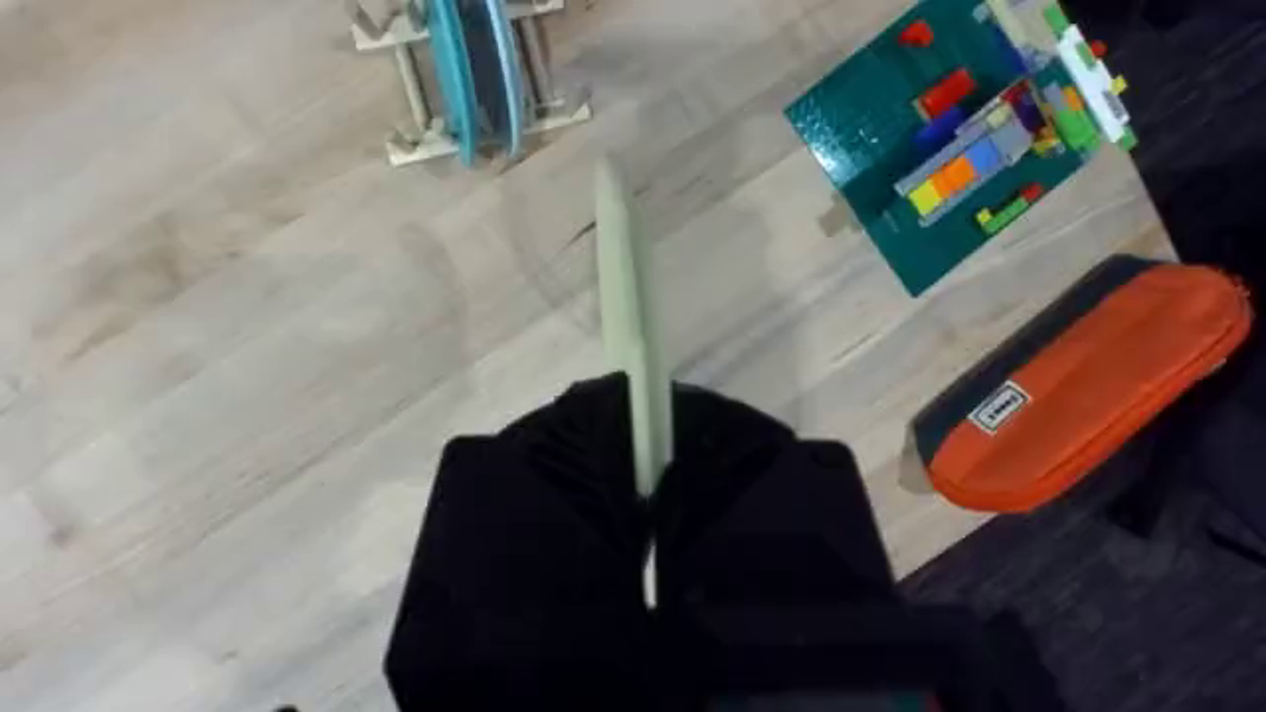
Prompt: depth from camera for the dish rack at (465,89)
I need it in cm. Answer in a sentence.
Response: The z-distance from the camera to the dish rack at (465,89) is 34.7 centimetres.

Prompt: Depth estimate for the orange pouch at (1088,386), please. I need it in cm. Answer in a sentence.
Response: The orange pouch at (1088,386) has a depth from the camera of 45.4 centimetres.

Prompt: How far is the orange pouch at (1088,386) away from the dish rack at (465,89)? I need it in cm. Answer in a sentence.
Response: The actual distance between the orange pouch at (1088,386) and the dish rack at (465,89) is close to 40.9 centimetres.

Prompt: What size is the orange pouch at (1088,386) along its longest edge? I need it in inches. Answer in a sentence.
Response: At its longest, the orange pouch at (1088,386) measures roughly 9.1 inches.

